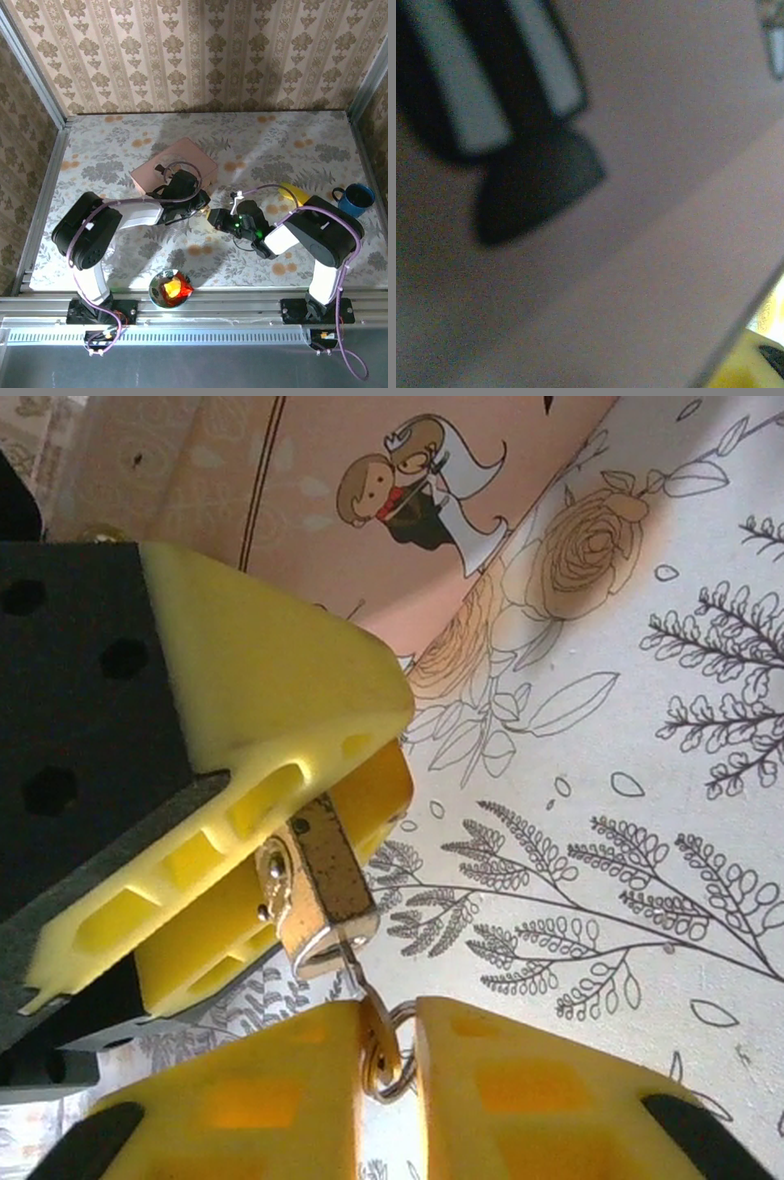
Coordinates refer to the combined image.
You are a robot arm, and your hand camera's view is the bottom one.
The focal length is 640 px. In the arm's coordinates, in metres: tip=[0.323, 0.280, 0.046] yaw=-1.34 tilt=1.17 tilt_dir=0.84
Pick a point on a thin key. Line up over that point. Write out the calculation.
Thin key: pixel (381, 1026)
Spot straight below the gripper: (389, 1030)
Offset right in the image: about 0.001 m
Offset up in the image: about 0.000 m
Image right, in the arm's axes = (cos(yaw), sin(yaw)) = (cos(-1.34), sin(-1.34)) = (0.229, -0.973)
Image up, in the arm's axes = (-sin(yaw), cos(yaw)) = (0.973, 0.229)
Move = offset right * image right + offset up * image up = 0.001 * (0.229, -0.973) + 0.000 * (0.973, 0.229) = (0.000, -0.001) m
Target = tip + move = (0.323, 0.280) + (0.000, -0.001) = (0.323, 0.279) m
Distance to move = sqrt(0.000^2 + (-0.001)^2) = 0.001 m
Lined up already (within 0.02 m)? 0.001 < 0.02, so yes
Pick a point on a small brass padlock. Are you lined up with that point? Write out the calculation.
Small brass padlock: pixel (317, 883)
Spot straight below the gripper: (389, 1030)
Offset right in the image: about 0.004 m
Offset up in the image: about 0.018 m
Image right, in the arm's axes = (cos(yaw), sin(yaw)) = (cos(-1.34), sin(-1.34)) = (0.229, -0.973)
Image up, in the arm's axes = (-sin(yaw), cos(yaw)) = (0.973, 0.229)
Move = offset right * image right + offset up * image up = 0.004 * (0.229, -0.973) + 0.018 * (0.973, 0.229) = (0.018, 0.000) m
Target = tip + move = (0.323, 0.280) + (0.018, 0.000) = (0.341, 0.280) m
Distance to move = sqrt(0.018^2 + 0.000^2) = 0.018 m
Lined up (within 0.02 m)? 0.018 < 0.02, so yes
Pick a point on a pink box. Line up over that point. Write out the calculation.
Pink box: pixel (345, 494)
Spot straight below the gripper: (389, 1030)
Offset right in the image: about 0.003 m
Offset up in the image: about 0.098 m
Image right, in the arm's axes = (cos(yaw), sin(yaw)) = (cos(-1.34), sin(-1.34)) = (0.229, -0.973)
Image up, in the arm's axes = (-sin(yaw), cos(yaw)) = (0.973, 0.229)
Move = offset right * image right + offset up * image up = 0.003 * (0.229, -0.973) + 0.098 * (0.973, 0.229) = (0.096, 0.020) m
Target = tip + move = (0.323, 0.280) + (0.096, 0.020) = (0.419, 0.300) m
Distance to move = sqrt(0.096^2 + 0.020^2) = 0.098 m
Lined up already (within 0.02 m)? 0.098 >= 0.02, so no
